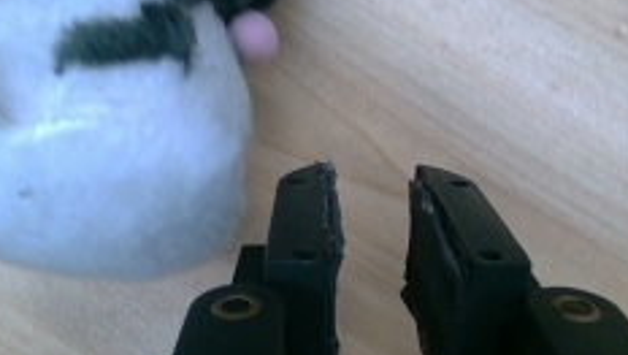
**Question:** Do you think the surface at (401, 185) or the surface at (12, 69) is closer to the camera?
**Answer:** surface at (12, 69)

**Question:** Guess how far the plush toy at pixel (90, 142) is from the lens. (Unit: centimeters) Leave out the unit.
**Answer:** 8.1

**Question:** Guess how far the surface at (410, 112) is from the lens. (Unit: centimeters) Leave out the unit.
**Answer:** 13.3

